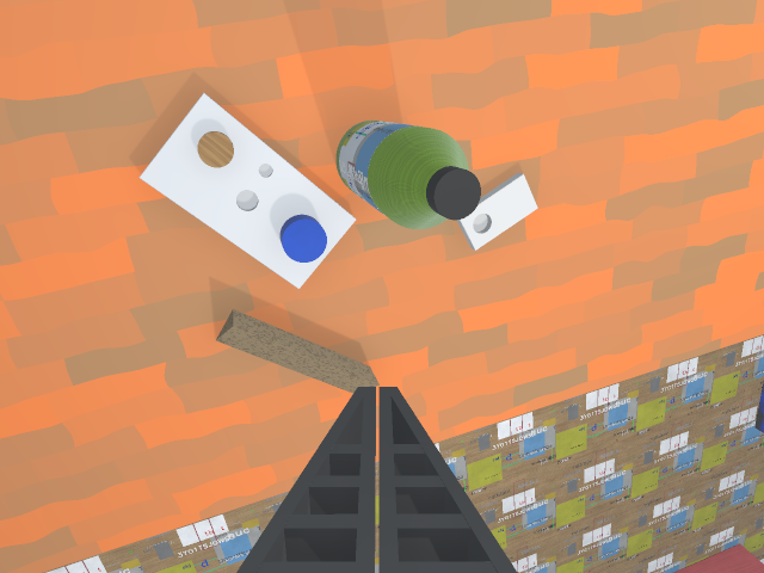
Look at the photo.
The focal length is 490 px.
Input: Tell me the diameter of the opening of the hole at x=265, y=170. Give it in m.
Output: 0.012 m
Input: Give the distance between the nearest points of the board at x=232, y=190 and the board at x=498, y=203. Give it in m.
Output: 0.106 m
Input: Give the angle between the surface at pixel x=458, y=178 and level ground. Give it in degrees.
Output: 0 deg
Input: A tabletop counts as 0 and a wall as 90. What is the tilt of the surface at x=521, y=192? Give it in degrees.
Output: 0 deg
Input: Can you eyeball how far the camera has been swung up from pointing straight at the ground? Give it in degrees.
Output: 26 deg
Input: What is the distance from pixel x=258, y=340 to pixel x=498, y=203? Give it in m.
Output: 0.272 m
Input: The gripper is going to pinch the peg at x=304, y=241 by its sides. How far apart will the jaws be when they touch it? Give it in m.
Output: 0.040 m
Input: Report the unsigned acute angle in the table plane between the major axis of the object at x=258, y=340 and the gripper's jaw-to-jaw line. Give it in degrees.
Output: 32 deg
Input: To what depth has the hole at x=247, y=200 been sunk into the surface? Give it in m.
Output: 0.007 m
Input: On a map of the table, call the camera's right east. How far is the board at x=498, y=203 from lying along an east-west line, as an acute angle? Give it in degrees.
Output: 30 deg
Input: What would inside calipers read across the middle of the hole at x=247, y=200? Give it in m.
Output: 0.019 m
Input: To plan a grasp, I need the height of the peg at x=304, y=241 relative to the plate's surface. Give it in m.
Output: 0.019 m
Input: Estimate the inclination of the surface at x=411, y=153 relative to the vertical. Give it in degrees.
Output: 30 deg
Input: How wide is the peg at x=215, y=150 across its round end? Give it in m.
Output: 0.028 m
